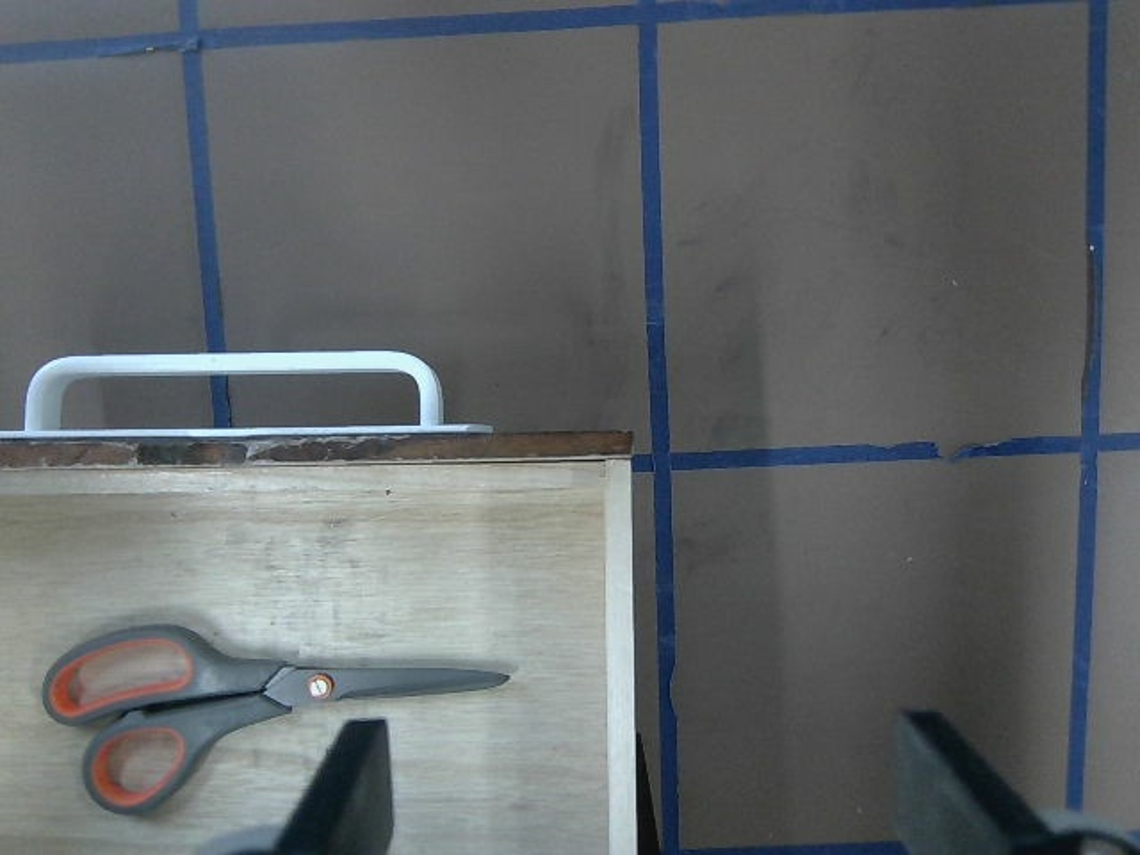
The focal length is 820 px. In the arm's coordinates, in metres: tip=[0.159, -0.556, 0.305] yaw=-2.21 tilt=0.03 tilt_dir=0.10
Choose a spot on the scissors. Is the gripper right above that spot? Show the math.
Scissors: pixel (180, 693)
Spot straight below the gripper: (615, 544)
Offset right in the picture ≈ -0.188 m
Offset up in the picture ≈ -0.065 m
Picture right, in the arm's axes = (cos(yaw), sin(yaw)) = (cos(-2.21), sin(-2.21)) = (-0.597, -0.803)
Picture up, in the arm's axes = (-sin(yaw), cos(yaw)) = (0.803, -0.597)
Move = offset right × picture right + offset up × picture up = -0.188 × (-0.597, -0.803) + (-0.065) × (0.803, -0.597) = (0.060, 0.190) m
Target = tip + move = (0.159, -0.556) + (0.060, 0.190) = (0.219, -0.366) m
Length of the move = √(0.060² + 0.190²) = 0.199 m
Lined up (within 0.02 m)? 0.199 ≥ 0.02, so no
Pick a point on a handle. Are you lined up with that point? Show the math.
Handle: pixel (139, 667)
Spot straight below the gripper: (615, 544)
Offset right in the picture ≈ -0.207 m
Offset up in the picture ≈ -0.055 m
Picture right, in the arm's axes = (cos(yaw), sin(yaw)) = (cos(-2.21), sin(-2.21)) = (-0.597, -0.803)
Picture up, in the arm's axes = (-sin(yaw), cos(yaw)) = (0.803, -0.597)
Move = offset right × picture right + offset up × picture up = -0.207 × (-0.597, -0.803) + (-0.055) × (0.803, -0.597) = (0.079, 0.199) m
Target = tip + move = (0.159, -0.556) + (0.079, 0.199) = (0.238, -0.357) m
Length of the move = √(0.079² + 0.199²) = 0.214 m
Lined up (within 0.02 m)? 0.214 ≥ 0.02, so no
